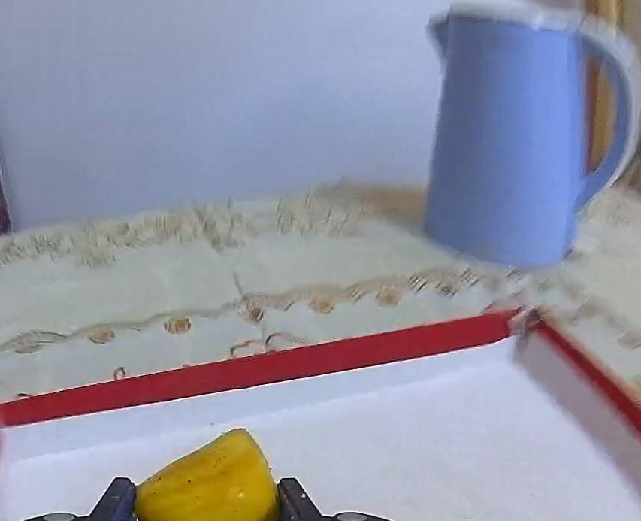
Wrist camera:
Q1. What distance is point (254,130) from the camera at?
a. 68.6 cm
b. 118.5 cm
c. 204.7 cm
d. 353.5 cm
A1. b. 118.5 cm

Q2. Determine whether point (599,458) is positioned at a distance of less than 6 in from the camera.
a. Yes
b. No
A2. b. No

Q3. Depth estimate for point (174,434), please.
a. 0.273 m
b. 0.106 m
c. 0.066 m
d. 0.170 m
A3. a. 0.273 m

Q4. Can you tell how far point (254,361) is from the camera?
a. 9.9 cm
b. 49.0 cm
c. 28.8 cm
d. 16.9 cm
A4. c. 28.8 cm

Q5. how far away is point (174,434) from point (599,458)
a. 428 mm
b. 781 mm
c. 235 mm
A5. c. 235 mm

